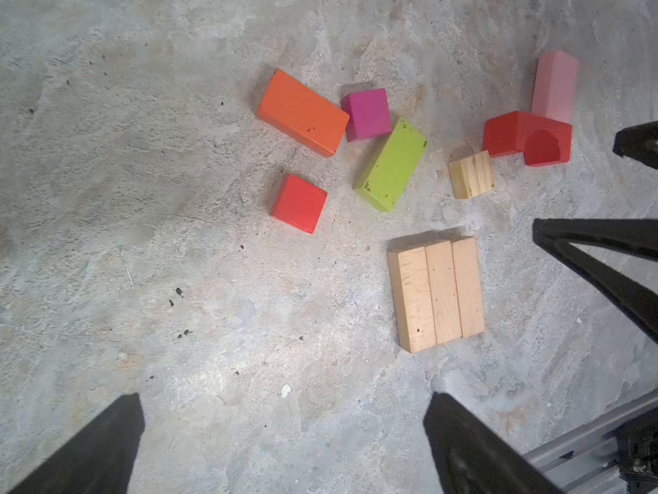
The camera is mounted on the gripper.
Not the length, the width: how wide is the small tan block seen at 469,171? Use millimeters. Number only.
34
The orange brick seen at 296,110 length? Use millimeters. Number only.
60
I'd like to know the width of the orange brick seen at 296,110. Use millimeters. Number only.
32
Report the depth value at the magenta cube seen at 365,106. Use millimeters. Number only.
226
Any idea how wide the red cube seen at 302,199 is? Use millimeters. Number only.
32
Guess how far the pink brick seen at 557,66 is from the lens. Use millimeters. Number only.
275
